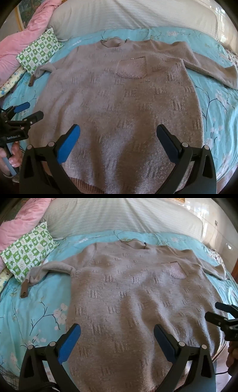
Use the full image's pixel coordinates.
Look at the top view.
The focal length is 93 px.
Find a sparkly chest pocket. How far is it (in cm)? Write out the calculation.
Location: (131, 69)
Endpoints: (115, 70), (146, 67)
Size in the image = sqrt((146 - 115)^2 + (70 - 67)^2) = 31 px
Physical size: about 8.1 cm
Distance from the camera = focal length * physical size / size in the image = 93 * 8.1 / 31 = 24.3 cm
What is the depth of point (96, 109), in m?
0.180
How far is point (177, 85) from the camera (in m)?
0.162
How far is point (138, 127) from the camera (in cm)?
14.2
